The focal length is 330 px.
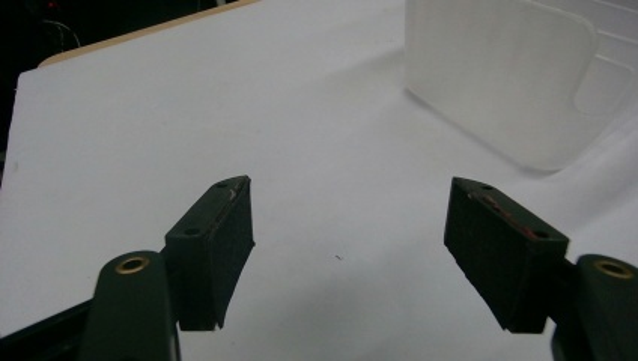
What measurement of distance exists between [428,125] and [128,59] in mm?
314

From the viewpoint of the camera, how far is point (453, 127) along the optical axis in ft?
0.766

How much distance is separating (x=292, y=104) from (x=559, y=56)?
0.584 ft

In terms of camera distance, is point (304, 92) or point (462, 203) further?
point (304, 92)

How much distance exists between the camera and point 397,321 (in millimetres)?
150

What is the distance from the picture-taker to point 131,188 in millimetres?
220

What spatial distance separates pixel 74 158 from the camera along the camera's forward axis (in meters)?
0.245

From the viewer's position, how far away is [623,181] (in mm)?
189

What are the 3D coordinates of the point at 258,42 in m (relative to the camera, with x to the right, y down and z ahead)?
(-0.063, -0.146, 0.346)

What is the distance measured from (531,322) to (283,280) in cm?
11.7

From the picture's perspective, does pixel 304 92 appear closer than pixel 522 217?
No

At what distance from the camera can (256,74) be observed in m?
0.303

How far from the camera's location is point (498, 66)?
0.179 meters

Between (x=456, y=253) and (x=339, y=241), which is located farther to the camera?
(x=339, y=241)

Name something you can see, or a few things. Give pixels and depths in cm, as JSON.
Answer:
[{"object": "tray", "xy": [497, 74], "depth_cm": 18.2}]

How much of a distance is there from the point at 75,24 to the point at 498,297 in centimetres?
185.5

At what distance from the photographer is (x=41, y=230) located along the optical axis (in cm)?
20.2

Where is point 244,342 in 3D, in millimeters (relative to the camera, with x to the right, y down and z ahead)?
(-34, 75, 149)
